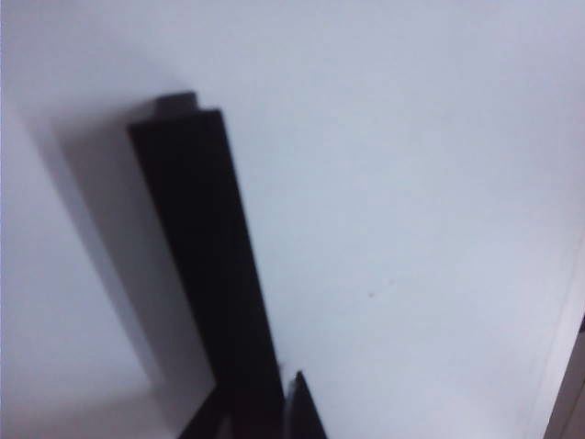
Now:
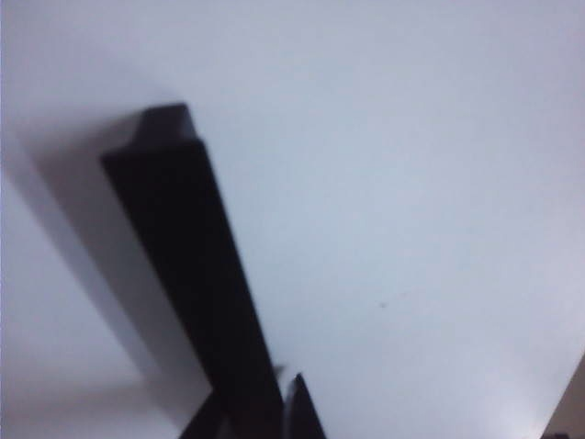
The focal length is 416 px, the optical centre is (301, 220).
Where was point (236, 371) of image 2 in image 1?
on the gripper
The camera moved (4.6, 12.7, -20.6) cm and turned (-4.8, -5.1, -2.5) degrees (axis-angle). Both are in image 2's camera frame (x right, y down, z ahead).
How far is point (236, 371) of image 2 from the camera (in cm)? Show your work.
Match in image 1: it moves with the camera, so can't triangulate
Estimated depth: about 7.3 cm
